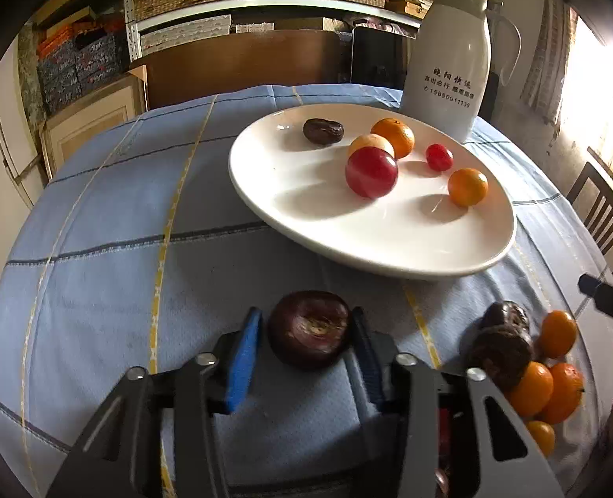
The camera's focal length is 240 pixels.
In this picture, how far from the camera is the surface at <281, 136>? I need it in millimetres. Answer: 233 mm
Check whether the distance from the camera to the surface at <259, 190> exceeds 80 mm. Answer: Yes
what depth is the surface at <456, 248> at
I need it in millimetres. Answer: 156 mm
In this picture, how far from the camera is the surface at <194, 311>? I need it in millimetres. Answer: 129 mm
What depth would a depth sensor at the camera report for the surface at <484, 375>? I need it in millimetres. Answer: 61 mm
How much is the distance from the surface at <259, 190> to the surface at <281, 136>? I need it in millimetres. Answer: 98 mm
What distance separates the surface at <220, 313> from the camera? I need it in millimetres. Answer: 130 mm
